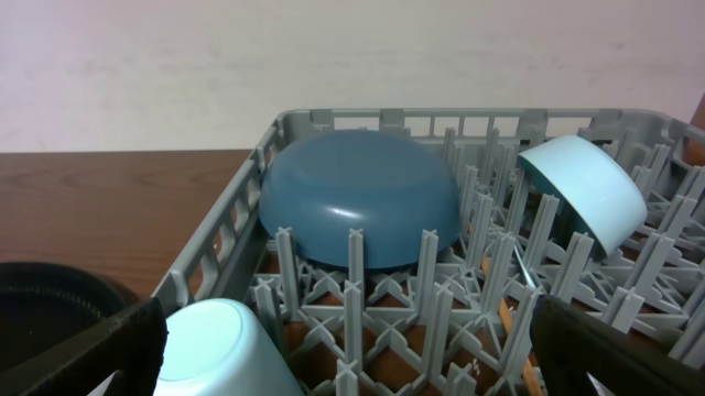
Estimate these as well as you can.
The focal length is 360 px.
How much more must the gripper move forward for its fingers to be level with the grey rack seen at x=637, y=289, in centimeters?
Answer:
14.2
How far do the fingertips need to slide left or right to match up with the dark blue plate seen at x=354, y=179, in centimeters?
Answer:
0.3 to the right
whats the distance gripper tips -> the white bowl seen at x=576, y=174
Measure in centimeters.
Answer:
27.3
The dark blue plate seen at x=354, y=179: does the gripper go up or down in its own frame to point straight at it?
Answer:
down
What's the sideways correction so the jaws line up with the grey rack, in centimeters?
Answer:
21.5 to the right
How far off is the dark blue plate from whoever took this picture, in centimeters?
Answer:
30.5
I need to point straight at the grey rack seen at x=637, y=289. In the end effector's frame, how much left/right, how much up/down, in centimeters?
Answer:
21.5 to the right and 10.3 down
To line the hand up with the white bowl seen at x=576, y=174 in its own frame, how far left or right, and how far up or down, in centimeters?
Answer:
18.3 to the right and 3.2 down
